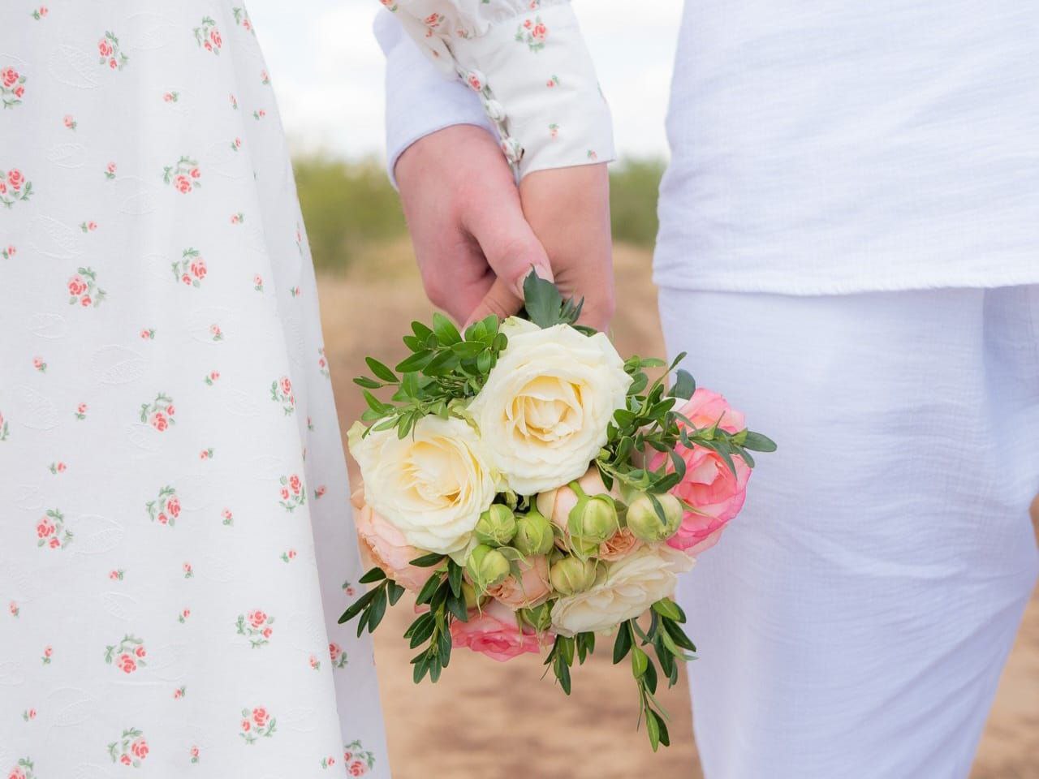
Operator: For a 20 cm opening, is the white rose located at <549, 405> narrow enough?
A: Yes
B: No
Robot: A
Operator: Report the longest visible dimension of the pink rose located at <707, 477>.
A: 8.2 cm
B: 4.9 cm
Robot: A
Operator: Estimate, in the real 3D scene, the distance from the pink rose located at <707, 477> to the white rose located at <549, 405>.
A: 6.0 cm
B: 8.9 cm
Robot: B
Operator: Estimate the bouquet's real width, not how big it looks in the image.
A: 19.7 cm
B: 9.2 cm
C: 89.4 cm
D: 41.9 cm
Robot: A
